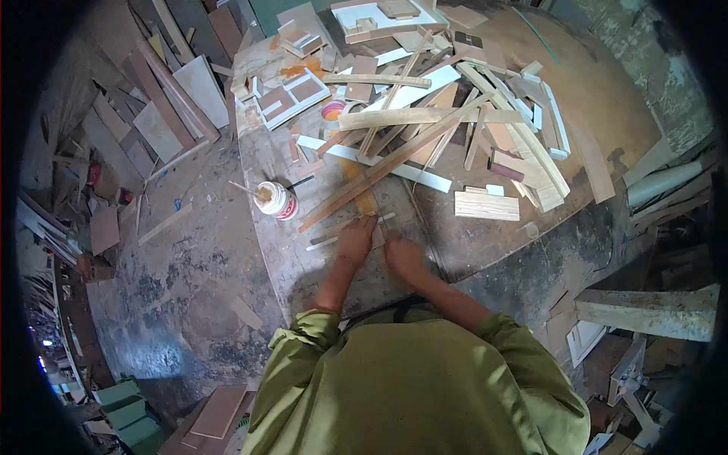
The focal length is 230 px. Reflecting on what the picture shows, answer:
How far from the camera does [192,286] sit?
1.57m

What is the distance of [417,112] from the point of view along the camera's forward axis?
533 mm

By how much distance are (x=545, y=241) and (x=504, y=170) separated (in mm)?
1398

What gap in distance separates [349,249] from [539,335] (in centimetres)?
178.6

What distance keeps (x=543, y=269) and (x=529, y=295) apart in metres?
0.23

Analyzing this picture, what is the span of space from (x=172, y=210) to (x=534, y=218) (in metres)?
2.66

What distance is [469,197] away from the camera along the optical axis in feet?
1.78

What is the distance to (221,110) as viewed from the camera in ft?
4.93

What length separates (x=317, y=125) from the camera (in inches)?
25.25

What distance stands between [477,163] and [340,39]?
68.8 centimetres

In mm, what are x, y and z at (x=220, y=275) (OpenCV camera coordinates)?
(-1177, 389, 1502)

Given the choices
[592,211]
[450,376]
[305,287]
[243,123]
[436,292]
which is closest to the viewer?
[450,376]

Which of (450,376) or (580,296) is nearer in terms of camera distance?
(450,376)

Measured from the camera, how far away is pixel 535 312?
1.34 meters

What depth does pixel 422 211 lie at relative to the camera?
1.826 ft

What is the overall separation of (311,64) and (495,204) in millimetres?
803

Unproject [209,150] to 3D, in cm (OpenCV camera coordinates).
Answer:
(-149.4, -68.9, 167.0)

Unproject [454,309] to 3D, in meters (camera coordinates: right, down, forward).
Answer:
(0.157, 0.161, 0.408)

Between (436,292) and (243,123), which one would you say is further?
(243,123)

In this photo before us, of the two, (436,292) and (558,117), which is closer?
(436,292)

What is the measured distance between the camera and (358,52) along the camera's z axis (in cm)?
64.3

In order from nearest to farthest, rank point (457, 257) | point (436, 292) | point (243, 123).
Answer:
point (436, 292) → point (457, 257) → point (243, 123)

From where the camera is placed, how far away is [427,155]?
54.4cm
